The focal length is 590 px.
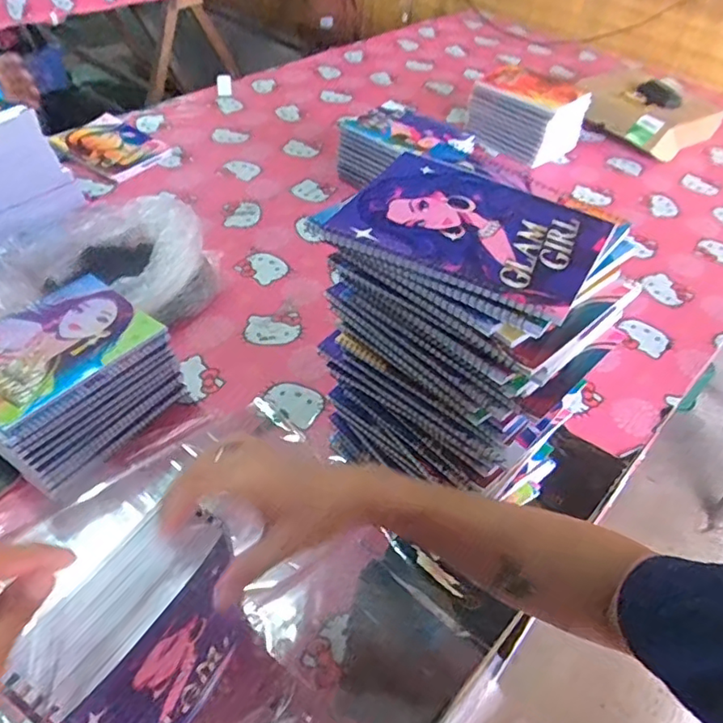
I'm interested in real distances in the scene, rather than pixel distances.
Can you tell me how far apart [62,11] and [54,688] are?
2.301m

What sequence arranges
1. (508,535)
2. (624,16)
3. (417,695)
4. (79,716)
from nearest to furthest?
(79,716) → (508,535) → (417,695) → (624,16)

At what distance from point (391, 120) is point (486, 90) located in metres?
0.301

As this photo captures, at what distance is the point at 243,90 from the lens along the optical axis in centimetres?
143.0

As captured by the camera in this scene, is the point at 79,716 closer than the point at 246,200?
Yes

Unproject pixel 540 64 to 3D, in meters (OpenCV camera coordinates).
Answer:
(0.563, -0.934, 1.843)

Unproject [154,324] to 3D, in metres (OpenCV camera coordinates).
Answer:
(-0.245, -0.044, 0.695)

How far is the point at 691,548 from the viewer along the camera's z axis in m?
1.823

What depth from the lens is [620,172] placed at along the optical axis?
4.461 feet

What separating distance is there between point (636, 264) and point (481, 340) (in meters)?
0.769

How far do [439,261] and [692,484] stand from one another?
73.25 inches

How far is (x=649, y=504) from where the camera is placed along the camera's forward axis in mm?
1861

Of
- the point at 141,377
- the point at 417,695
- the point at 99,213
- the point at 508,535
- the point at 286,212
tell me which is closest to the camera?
the point at 508,535

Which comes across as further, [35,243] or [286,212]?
[286,212]

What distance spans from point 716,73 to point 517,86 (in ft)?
3.751

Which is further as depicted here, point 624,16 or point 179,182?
point 624,16

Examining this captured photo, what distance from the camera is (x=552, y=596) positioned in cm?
42.7

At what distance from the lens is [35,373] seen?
0.634 m

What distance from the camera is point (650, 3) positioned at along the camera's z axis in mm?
2029

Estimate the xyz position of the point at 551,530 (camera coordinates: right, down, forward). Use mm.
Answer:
(143, 127, 441)

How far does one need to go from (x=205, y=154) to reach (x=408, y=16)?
150.3cm

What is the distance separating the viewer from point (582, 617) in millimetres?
424

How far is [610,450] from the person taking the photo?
0.765 metres
